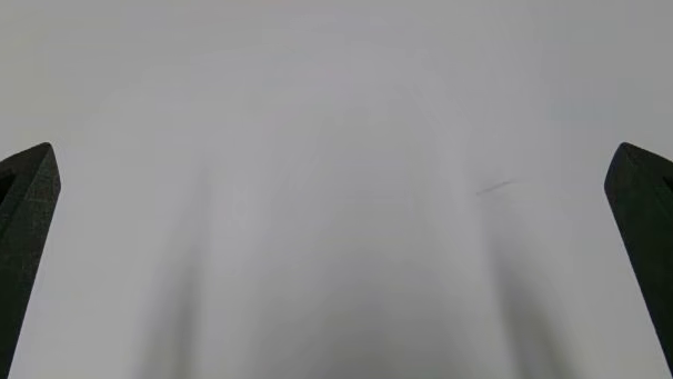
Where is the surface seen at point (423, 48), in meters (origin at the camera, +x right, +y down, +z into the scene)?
(0.038, -0.063, 0.328)

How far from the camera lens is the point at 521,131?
286 mm

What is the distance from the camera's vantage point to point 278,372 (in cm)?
20.4

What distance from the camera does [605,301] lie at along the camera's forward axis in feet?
0.74

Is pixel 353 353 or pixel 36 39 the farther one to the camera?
pixel 36 39

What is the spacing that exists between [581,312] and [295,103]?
0.14 meters

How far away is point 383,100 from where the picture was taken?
0.30m

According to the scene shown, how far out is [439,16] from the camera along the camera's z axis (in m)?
0.35

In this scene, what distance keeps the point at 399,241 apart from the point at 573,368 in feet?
0.21

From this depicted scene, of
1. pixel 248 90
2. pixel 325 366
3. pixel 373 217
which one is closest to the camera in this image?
pixel 325 366

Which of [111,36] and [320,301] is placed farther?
[111,36]

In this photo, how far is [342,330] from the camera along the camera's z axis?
0.21m

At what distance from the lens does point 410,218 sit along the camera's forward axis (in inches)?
9.82

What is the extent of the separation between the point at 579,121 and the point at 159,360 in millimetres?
186

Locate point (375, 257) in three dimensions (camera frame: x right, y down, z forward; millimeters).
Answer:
(12, 22, 237)

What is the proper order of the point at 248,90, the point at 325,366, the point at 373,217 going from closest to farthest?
the point at 325,366
the point at 373,217
the point at 248,90

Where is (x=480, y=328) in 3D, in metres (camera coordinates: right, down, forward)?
(0.042, 0.041, 0.218)

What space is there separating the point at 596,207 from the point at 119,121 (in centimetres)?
18.2

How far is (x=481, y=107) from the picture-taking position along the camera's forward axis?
0.975ft

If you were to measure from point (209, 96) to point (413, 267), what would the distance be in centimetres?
12.0

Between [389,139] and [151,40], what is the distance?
12.8 centimetres

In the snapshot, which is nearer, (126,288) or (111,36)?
(126,288)

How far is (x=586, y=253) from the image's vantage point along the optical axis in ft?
0.79
